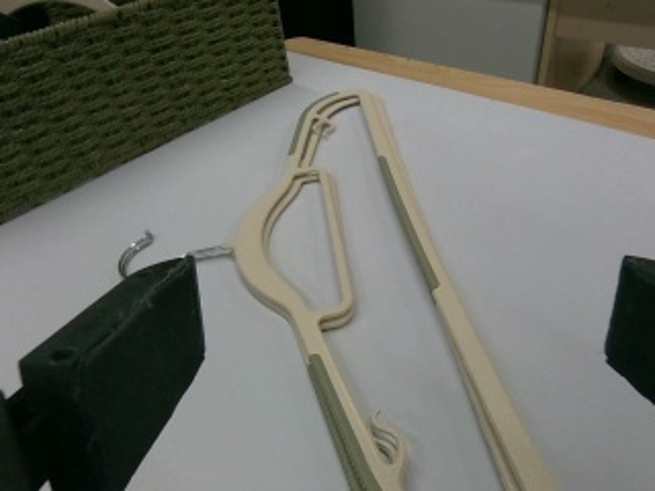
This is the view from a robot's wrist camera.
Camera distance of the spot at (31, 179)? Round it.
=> The camera is 38 cm from the spot at (31, 179).
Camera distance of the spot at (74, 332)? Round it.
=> The camera is 7 cm from the spot at (74, 332).
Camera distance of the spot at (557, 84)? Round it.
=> The camera is 146 cm from the spot at (557, 84).
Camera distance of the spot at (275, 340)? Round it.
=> The camera is 25 cm from the spot at (275, 340).
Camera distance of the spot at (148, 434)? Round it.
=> The camera is 8 cm from the spot at (148, 434).
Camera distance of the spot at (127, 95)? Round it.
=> The camera is 41 cm from the spot at (127, 95).
